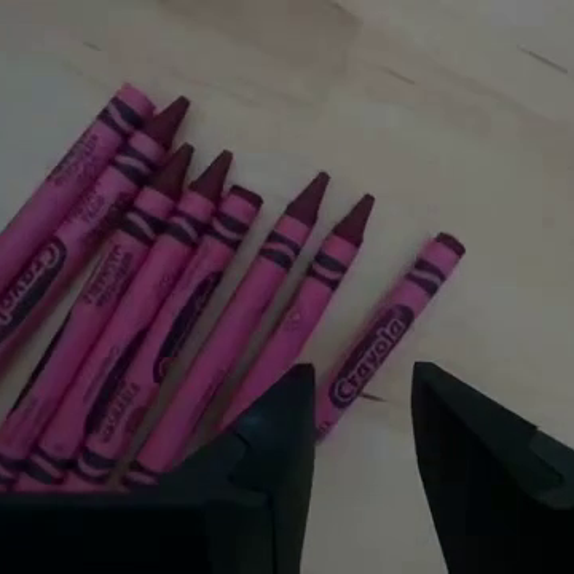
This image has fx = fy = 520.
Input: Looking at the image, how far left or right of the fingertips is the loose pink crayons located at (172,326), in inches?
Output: 1.7 in left, roughly.
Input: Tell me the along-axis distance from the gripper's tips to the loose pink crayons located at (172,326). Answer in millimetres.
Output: Roughly 11 mm ahead of the tips.
